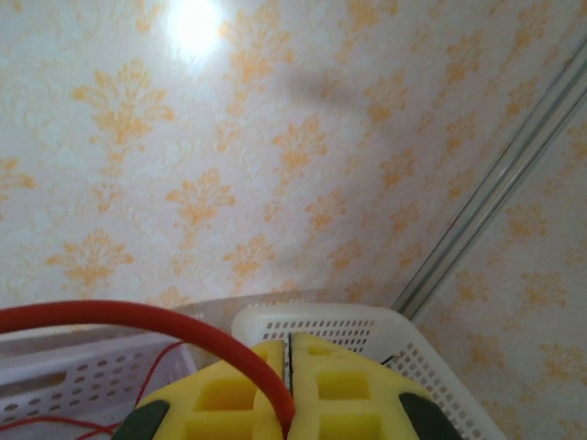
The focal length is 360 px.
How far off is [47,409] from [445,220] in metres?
0.514

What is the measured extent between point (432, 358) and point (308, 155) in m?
0.304

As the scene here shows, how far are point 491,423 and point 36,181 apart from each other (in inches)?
18.48

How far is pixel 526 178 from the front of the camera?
1.612 feet

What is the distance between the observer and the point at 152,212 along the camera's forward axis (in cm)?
27.6

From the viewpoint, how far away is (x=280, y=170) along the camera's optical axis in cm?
31.5

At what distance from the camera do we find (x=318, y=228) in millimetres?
393

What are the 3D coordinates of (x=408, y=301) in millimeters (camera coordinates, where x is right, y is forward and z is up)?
(199, 600, -134)

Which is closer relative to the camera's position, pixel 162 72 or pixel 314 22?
pixel 162 72

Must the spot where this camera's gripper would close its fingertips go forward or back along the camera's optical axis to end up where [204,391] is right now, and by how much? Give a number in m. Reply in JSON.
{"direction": "back", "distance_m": 0.027}

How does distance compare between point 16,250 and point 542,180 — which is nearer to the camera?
point 16,250

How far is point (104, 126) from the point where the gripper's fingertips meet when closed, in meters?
0.197

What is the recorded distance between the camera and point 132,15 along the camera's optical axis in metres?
0.196

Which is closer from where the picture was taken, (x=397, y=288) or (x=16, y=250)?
(x=16, y=250)

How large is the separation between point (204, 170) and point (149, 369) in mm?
203

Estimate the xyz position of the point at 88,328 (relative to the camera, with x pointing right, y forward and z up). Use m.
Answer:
(-0.173, 0.308, -0.093)

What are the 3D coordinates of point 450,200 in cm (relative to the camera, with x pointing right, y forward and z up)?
(22.5, 50.0, 2.9)

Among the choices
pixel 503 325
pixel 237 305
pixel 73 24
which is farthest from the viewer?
pixel 503 325

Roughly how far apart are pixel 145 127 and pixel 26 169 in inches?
2.89

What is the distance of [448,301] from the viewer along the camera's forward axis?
1.886 ft

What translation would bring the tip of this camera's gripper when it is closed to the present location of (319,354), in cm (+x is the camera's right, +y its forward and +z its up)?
(0.6, -1.3, 0.5)

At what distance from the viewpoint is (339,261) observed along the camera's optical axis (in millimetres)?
455

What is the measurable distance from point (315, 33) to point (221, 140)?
0.335 feet

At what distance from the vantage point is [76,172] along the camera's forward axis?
0.230 metres

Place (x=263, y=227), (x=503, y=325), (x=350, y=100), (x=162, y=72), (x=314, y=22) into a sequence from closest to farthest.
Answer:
(x=162, y=72), (x=314, y=22), (x=350, y=100), (x=263, y=227), (x=503, y=325)

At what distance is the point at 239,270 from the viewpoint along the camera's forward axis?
368mm

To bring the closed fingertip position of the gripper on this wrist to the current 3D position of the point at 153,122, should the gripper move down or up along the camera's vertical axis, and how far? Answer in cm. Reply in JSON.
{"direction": "up", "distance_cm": 10.0}
